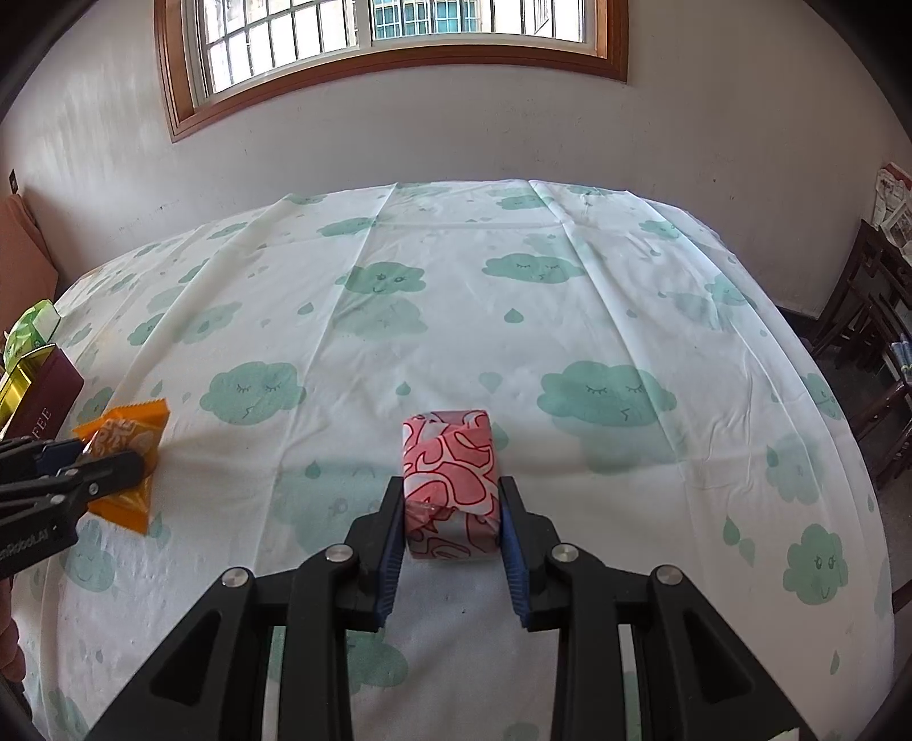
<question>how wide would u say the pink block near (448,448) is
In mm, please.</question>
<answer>29 millimetres.</answer>
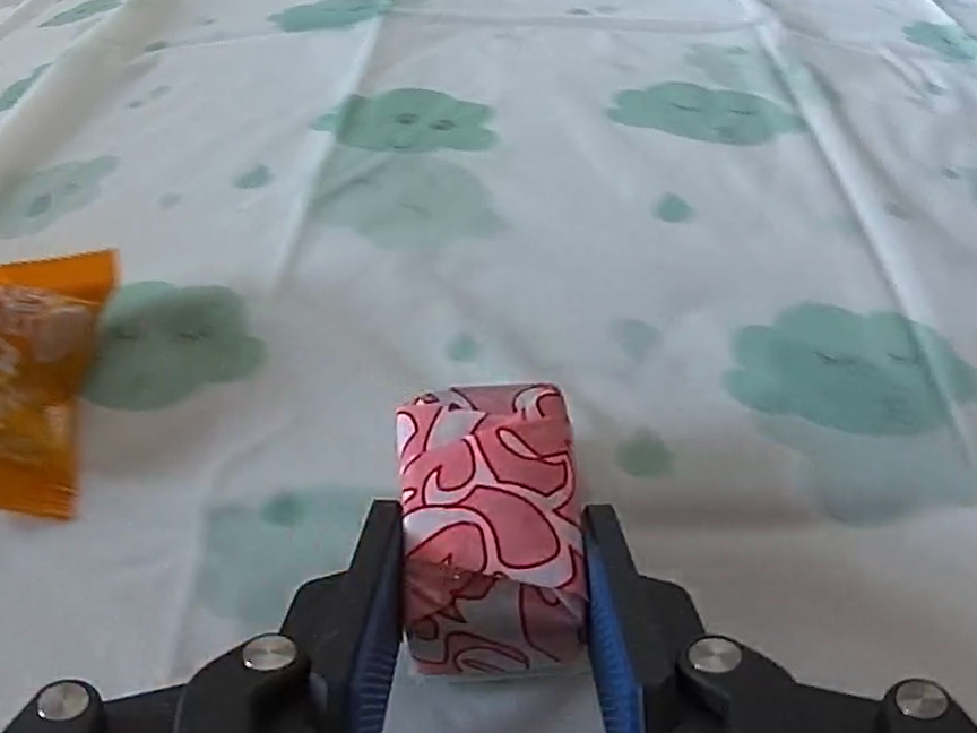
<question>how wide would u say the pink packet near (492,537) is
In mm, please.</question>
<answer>28 millimetres.</answer>
